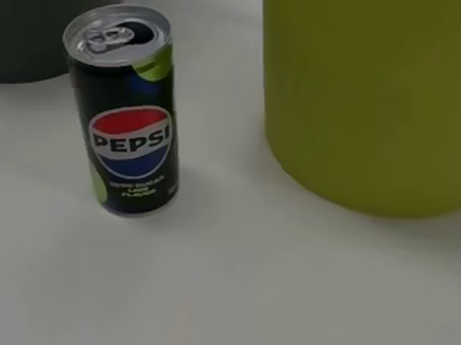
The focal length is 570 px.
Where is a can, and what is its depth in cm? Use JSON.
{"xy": [122, 74], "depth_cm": 26.0}
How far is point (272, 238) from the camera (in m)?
0.317
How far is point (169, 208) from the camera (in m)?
0.335
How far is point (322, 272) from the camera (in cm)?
30.1
